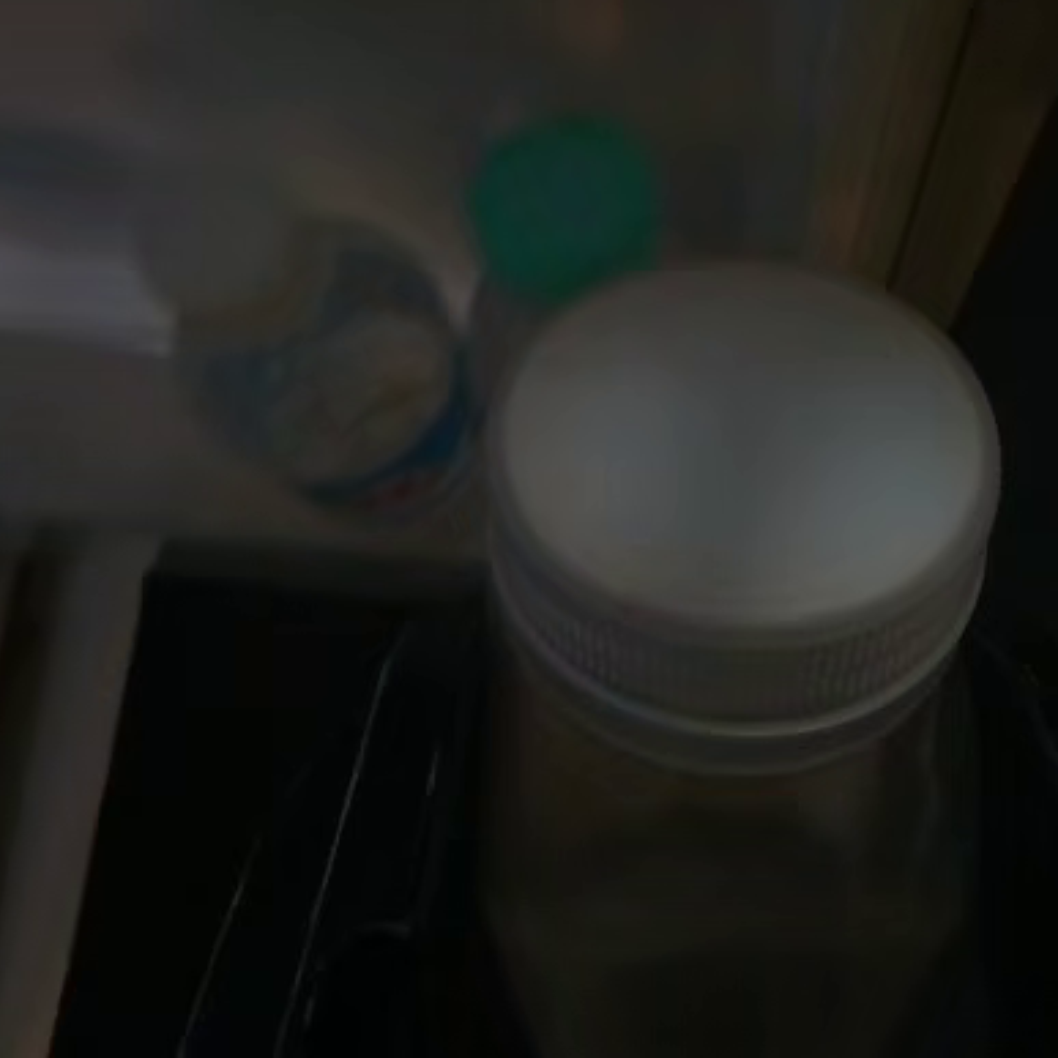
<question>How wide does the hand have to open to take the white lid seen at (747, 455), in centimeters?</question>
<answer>roughly 3.2 centimeters</answer>
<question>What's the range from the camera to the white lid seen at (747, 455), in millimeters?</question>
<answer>roughly 72 millimeters</answer>
